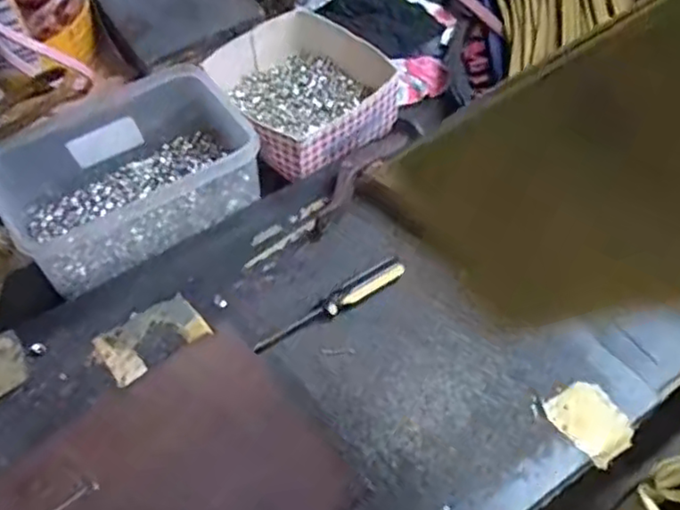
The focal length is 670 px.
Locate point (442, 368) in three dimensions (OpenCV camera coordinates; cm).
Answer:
(6.9, 7.7, 45.7)

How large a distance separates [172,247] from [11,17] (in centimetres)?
28.3

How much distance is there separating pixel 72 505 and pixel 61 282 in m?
0.208

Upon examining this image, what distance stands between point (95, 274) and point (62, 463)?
19.0 centimetres

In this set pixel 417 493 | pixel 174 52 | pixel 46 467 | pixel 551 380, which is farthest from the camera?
pixel 174 52

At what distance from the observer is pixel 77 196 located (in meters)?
0.575

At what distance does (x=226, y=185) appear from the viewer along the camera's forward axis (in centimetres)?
57.0

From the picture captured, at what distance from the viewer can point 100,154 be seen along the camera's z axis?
578mm

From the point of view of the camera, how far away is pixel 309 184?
555 millimetres

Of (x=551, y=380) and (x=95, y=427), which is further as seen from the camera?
(x=551, y=380)

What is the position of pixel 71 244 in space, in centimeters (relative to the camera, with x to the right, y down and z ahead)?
(-21.5, -0.8, 53.1)

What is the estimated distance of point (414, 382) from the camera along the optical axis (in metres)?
0.451

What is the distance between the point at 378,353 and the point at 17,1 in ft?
1.511

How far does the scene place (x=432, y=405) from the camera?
1.450 ft

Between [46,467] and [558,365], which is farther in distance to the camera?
[558,365]

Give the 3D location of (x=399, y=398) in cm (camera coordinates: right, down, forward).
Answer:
(3.9, 9.4, 44.5)

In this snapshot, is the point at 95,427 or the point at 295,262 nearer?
the point at 95,427

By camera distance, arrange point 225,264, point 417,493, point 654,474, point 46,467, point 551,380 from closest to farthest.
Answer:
point 46,467
point 417,493
point 551,380
point 225,264
point 654,474

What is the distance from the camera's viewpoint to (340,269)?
50.4 centimetres

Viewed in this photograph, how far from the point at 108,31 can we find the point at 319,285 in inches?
15.61

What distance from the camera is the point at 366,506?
1.310 feet

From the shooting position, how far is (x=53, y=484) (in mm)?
357

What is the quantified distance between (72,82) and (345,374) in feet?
1.454
